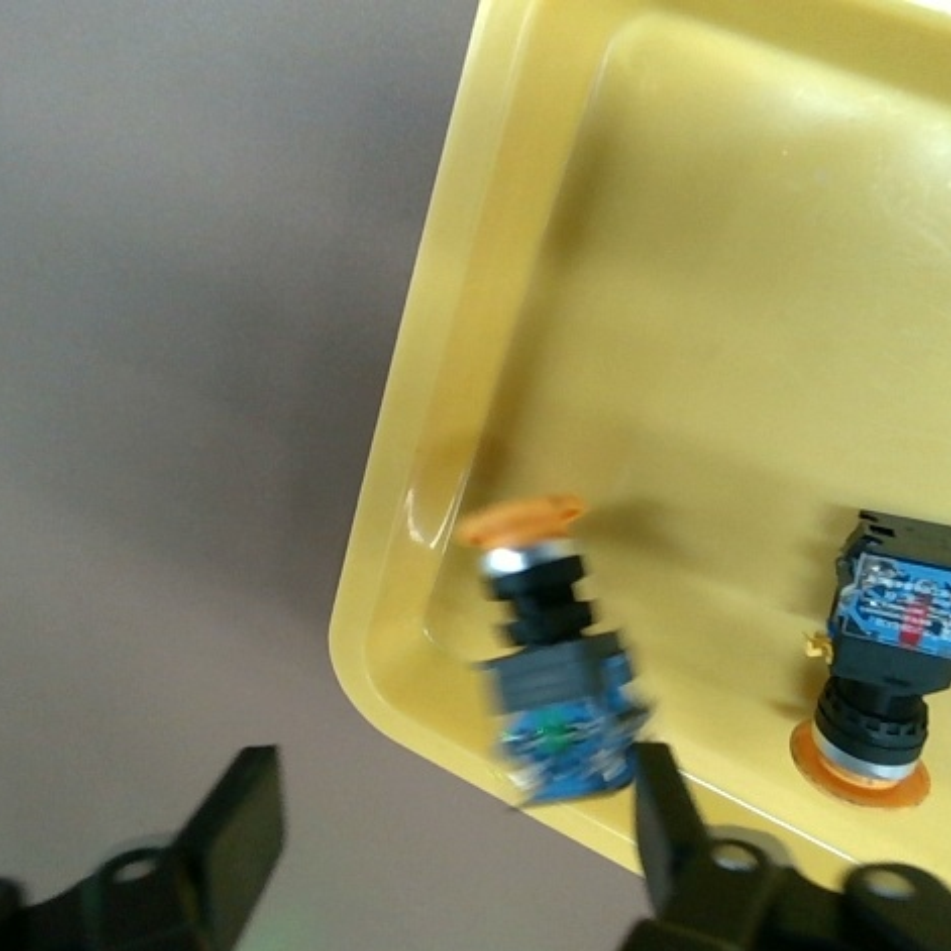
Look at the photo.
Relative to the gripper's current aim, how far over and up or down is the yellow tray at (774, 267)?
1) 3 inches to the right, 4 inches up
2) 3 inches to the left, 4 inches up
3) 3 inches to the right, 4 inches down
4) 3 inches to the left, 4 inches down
1
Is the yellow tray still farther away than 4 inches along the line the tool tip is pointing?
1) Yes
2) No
2
